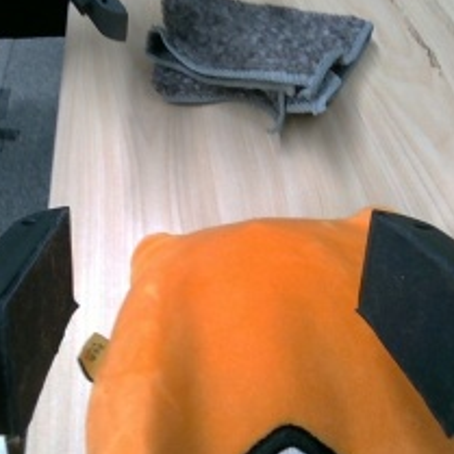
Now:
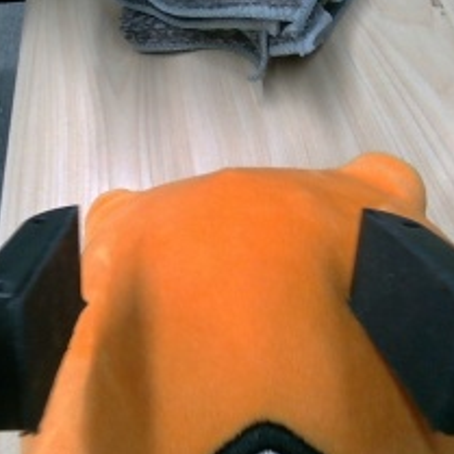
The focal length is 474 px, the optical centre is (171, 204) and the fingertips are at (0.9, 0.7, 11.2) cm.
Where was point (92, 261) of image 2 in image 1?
[142, 296]
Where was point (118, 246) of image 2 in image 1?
[165, 284]
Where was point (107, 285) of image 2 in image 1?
[158, 317]
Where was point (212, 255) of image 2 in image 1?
[244, 295]
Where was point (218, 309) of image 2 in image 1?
[251, 338]
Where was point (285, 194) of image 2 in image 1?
[304, 244]
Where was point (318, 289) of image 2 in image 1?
[329, 323]
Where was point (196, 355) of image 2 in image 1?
[234, 374]
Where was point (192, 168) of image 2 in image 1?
[217, 210]
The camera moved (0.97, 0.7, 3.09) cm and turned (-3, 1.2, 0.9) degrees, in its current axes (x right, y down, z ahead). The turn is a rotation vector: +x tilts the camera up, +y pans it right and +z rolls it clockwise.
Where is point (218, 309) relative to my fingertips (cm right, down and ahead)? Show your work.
In image 1: (251, 338)
Lens distortion: small
Corrected for the turn = (251, 338) rotated by (3, -1.2, -0.9) degrees = (242, 310)
Parallax in x = 242 - 218 = 24 px
Pixels from centre = 242 - 171 = 71 px
Depth = (focal length * move right - pixels from centre * move ahead) / parallax = (474 * 0.97 - 71 * 3.09) / 24 = (459.78 - 219.39) / 24 = 240.39 / 24 = 10.0 cm
Right of the camera = (x - centre x) * depth / focal length = (218 - 171) * 10.0 / 474 = 1.0 cm
Down from the camera = (y - centre y) * depth / focal length = (309 - 204) * 10.0 / 474 = 2.2 cm
Offset = (right, down, depth) - fingertips = (1.0, 2.2, 10.0) - (0.9, 0.7, 11.2) = (0.1, 1.5, -1.2) cm
Between the fingers? maybe
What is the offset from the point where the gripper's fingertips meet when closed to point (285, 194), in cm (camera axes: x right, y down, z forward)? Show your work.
In image 1: (304, 244)
Lens distortion: small
Corrected for the turn = (304, 244) rotated by (3, -1.2, -0.9) degrees = (293, 217)
Parallax in y = 217 - 194 = 23 px
Pixels from centre = 217 - 204 = 13 px
Depth = (focal length * move down - pixels from centre * move ahead) / parallax = (474 * 0.7 - 13 * 3.09) / 23 = (331.8 - 40.17) / 23 = 291.63 / 23 = 12.7 cm
Right of the camera = (x - centre x) * depth / focal length = (285 - 171) * 12.7 / 474 = 3.1 cm
Down from the camera = (y - centre y) * depth / focal length = (194 - 204) * 12.7 / 474 = -0.3 cm
Offset = (right, down, depth) - fingertips = (3.1, -0.3, 12.7) - (0.9, 0.7, 11.2) = (2.2, -1.0, 1.5) cm
Between the fingers? no
